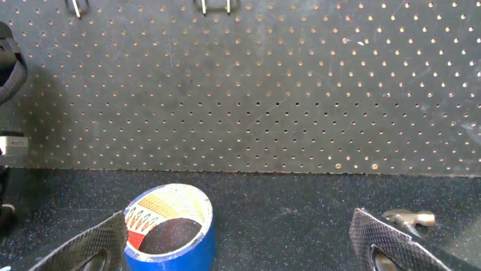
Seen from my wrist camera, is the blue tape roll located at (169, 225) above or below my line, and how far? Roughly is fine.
Offset is 150 mm down.
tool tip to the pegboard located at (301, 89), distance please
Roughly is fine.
The pegboard located at (301, 89) is 248 mm away.
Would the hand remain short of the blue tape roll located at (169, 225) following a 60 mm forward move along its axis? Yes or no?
yes
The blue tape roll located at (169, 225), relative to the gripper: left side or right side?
Looks like left.
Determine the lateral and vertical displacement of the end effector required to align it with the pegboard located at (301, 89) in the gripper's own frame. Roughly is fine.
Move 75 mm right and 22 mm down.
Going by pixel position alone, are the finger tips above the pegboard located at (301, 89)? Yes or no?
No.
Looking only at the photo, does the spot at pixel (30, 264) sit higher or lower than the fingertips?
The spot at pixel (30, 264) is lower in the photo.
